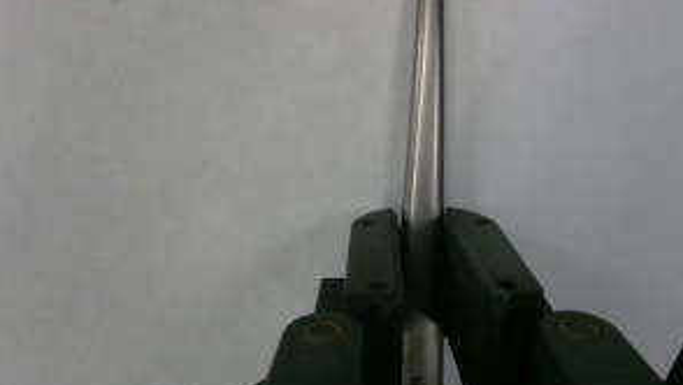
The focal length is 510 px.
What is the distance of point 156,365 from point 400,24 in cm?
9.1

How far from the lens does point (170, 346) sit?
112 millimetres

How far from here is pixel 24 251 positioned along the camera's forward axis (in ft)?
0.368

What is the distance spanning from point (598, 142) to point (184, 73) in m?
0.089

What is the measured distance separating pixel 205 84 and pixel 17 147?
42mm

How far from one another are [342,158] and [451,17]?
0.038 metres

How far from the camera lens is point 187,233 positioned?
110 millimetres

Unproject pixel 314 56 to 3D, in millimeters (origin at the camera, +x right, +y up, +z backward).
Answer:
(-5, 28, -108)

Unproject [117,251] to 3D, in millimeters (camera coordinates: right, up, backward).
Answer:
(-48, -13, -111)

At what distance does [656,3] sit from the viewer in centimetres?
10.4

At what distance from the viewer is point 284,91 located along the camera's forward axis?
10.8cm

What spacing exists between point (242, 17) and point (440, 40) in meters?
0.041

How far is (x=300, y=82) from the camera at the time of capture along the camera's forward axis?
0.355 feet

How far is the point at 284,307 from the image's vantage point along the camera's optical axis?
110mm

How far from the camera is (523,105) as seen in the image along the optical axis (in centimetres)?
10.6

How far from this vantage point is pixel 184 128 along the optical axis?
11.0 cm

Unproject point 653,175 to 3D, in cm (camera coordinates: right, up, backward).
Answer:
(6.8, 0.4, -10.5)

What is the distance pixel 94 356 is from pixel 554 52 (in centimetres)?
11.9
